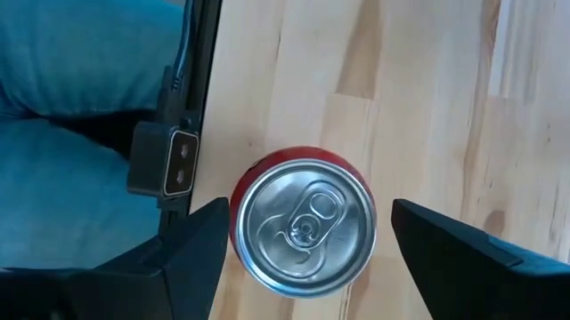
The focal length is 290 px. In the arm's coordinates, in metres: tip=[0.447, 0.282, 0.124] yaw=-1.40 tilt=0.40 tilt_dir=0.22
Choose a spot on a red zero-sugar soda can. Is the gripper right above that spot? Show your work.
Red zero-sugar soda can: pixel (303, 221)
Where the gripper would land: (317, 209)
Error right in the image: about -0.006 m
Error up in the image: about -0.005 m
Image right, in the arm's axes = (cos(yaw), sin(yaw)) = (cos(-1.40), sin(-1.40)) = (0.170, -0.985)
Image up, in the arm's axes = (-sin(yaw), cos(yaw)) = (0.985, 0.170)
Move = error right * image right + error up * image up = -0.006 * (0.170, -0.985) + (-0.005) * (0.985, 0.170) = (-0.006, 0.005) m
Goal = tip + move = (0.447, 0.282) + (-0.006, 0.005) = (0.441, 0.287) m
Length of the move = sqrt((-0.006)^2 + 0.005^2) = 0.008 m
Lined up (within 0.02 m)? 0.008 < 0.02, so yes
